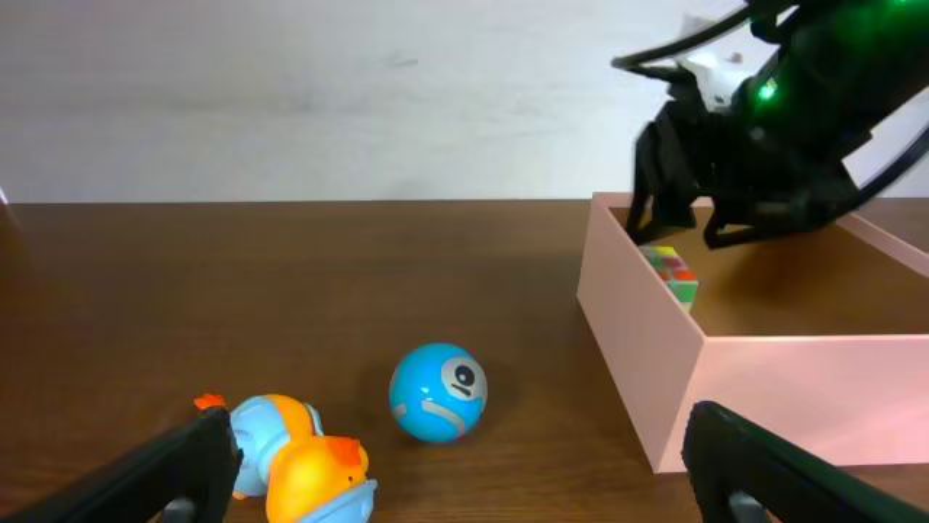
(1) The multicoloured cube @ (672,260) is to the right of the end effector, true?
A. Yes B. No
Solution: A
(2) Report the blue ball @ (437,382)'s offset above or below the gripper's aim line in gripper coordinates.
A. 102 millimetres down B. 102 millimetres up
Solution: A
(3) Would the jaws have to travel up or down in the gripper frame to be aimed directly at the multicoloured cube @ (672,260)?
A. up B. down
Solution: B
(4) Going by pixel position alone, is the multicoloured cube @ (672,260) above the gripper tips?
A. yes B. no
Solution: A
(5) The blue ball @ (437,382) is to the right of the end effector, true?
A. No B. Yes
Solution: A
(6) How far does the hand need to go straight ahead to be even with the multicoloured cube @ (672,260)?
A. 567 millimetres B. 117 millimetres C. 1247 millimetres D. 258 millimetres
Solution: D
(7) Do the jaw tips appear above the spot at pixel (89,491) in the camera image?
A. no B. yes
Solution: B
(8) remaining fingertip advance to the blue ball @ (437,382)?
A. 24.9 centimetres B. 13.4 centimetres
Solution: B
